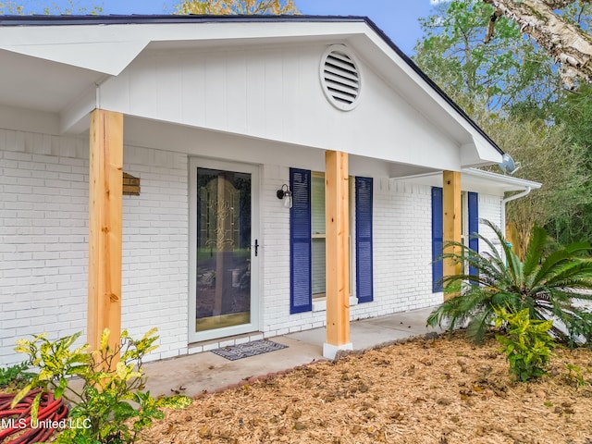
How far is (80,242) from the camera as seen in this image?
3820mm

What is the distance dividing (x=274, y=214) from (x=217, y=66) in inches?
85.1

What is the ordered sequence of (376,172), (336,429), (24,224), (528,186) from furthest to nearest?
1. (528,186)
2. (376,172)
3. (24,224)
4. (336,429)

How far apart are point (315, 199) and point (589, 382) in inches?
141

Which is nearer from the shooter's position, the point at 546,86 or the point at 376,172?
the point at 376,172

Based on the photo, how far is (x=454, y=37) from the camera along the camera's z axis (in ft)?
66.1

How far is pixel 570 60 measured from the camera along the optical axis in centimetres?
251

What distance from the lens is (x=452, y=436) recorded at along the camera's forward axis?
2.62m

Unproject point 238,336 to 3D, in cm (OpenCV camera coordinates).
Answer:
(-67, 132, 489)

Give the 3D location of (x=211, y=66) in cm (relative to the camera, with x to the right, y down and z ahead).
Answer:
(-68, -126, 342)

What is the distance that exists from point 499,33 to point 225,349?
20.2m

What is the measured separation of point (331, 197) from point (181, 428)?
251 cm

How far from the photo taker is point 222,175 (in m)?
4.85

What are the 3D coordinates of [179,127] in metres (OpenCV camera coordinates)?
(-1.17, -0.96, 4.28)

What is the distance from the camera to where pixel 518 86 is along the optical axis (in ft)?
59.1

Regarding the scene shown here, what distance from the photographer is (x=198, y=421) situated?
2811mm

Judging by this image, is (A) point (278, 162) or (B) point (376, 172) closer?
(A) point (278, 162)

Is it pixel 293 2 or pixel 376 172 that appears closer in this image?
pixel 376 172

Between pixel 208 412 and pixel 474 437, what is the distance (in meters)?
1.73

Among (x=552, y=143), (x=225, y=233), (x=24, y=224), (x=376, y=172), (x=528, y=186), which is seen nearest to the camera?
(x=24, y=224)

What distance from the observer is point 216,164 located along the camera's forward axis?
4.78 metres

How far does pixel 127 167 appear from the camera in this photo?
4.08m

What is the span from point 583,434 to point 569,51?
7.66 ft
